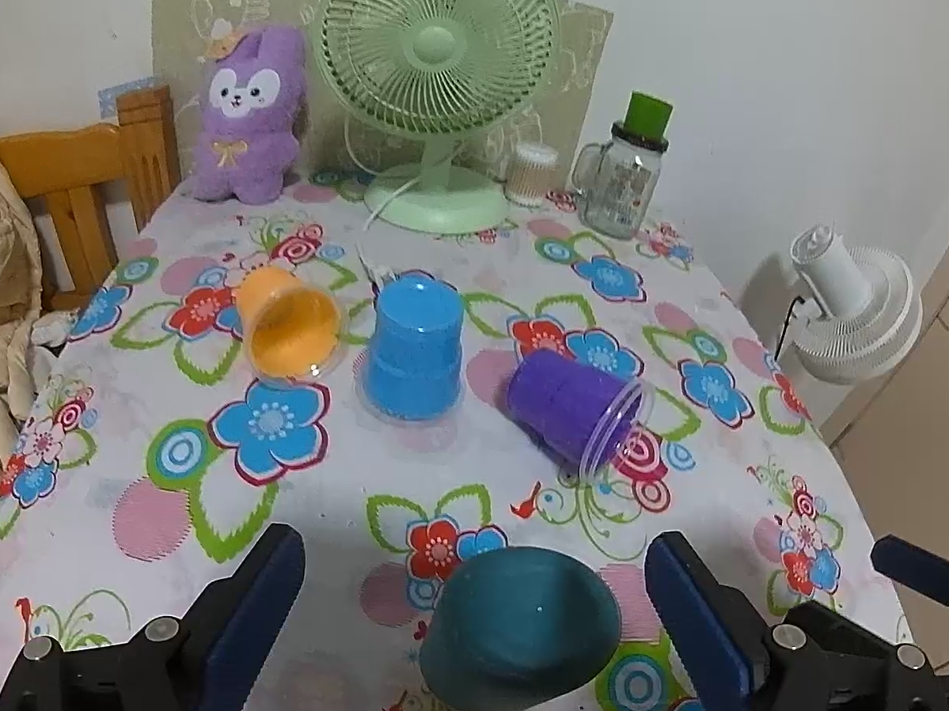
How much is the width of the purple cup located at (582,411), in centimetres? 5.8 centimetres
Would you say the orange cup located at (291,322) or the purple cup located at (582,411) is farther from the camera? the orange cup
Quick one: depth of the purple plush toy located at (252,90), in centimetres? 43.2 centimetres
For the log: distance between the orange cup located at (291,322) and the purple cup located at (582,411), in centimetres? 23.1 centimetres
